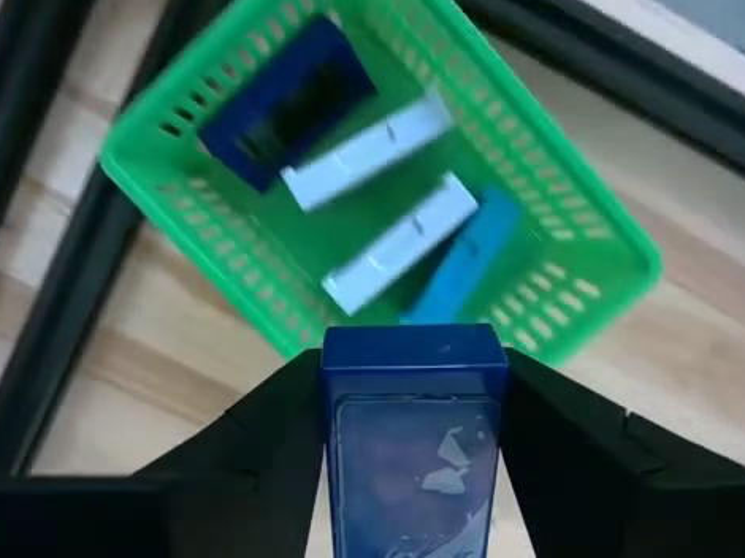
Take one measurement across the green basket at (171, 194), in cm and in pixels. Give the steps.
Physical size ~ 11.2 cm
Edge pixels: (251, 322), (515, 76)
Apparent size = sqrt((515 - 251)**2 + (322 - 76)**2) = 361 px
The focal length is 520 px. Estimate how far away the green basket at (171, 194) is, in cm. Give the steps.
Distance = focal length * physical size / apparent size = 520 * 11.2 / 361 = 16.1 cm
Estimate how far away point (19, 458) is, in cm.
22.4
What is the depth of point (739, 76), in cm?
20.6
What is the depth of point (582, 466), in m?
0.069
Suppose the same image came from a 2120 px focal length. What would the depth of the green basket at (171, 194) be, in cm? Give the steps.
Distance = focal length * physical size / apparent size = 2120 * 11.2 / 361 = 65.8 cm
